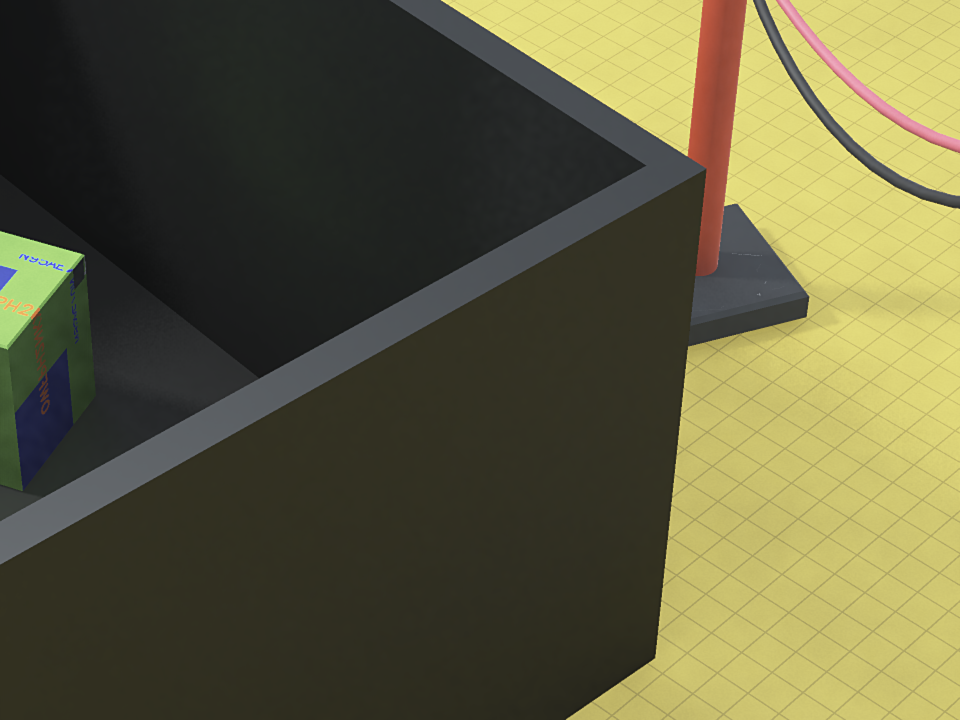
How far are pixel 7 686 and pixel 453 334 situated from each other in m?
0.17

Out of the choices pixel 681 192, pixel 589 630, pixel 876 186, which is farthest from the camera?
pixel 876 186

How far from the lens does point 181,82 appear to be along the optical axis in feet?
3.44

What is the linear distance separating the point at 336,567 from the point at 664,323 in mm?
139

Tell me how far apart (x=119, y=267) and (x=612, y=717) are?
312 mm

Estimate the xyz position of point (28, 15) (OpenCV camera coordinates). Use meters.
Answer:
(-0.182, -0.139, 1.116)

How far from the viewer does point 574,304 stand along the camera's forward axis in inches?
33.12

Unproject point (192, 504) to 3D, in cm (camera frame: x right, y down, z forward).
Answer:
(-7.9, 4.0, 75.9)

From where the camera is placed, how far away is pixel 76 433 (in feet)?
3.52

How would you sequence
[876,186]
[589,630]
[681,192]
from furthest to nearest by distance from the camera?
[876,186] → [589,630] → [681,192]

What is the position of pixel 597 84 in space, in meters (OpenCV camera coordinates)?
(0.054, -0.127, 1.270)

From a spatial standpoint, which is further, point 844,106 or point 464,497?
point 844,106

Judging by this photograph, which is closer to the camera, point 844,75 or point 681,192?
point 681,192

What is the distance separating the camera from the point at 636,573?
3.134 ft

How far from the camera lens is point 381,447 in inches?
31.82

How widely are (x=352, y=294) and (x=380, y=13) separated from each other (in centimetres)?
13.1

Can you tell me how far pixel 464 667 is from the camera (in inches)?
35.68

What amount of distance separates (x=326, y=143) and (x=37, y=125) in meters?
0.21

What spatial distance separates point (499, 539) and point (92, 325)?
302mm

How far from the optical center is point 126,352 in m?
1.11

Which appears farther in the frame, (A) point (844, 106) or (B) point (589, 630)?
(A) point (844, 106)

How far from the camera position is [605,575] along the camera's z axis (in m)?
0.94

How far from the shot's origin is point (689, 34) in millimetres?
1303
